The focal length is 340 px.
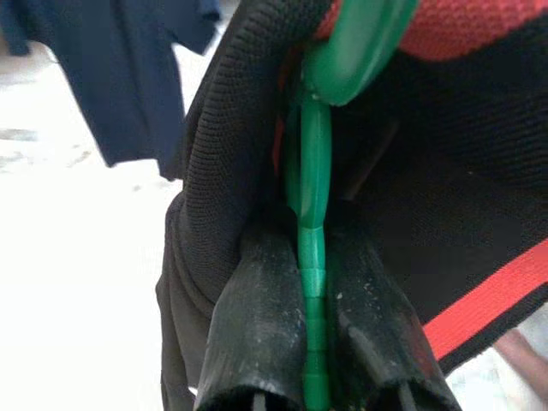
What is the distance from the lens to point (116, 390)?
0.72 metres

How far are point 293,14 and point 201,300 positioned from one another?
8.6 centimetres

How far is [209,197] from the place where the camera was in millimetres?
81

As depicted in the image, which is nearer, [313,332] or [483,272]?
[313,332]

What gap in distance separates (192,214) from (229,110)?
0.03 m

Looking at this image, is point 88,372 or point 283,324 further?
point 88,372

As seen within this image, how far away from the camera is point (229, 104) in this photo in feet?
0.21

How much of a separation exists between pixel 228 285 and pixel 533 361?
1.06 meters

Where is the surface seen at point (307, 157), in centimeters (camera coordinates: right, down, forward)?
(0.7, -1.0, 7.0)

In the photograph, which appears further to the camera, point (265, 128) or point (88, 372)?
point (88, 372)

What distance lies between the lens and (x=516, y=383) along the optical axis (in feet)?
2.69

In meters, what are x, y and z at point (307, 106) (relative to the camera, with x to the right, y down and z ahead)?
(0.007, -0.020, 0.067)

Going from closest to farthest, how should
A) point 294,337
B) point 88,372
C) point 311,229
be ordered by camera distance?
point 294,337
point 311,229
point 88,372

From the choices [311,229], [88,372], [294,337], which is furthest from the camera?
[88,372]

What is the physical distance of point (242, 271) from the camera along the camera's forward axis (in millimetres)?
68

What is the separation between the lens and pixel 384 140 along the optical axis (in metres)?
0.09

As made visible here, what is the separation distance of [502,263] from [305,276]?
0.05 metres

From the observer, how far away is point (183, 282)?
112 millimetres

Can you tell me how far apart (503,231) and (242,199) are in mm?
62

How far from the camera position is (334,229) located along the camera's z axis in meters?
0.08

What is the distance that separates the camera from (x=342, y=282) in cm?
6.2

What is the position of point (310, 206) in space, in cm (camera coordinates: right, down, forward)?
(0.8, 0.0, 7.4)

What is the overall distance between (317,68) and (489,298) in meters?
0.07
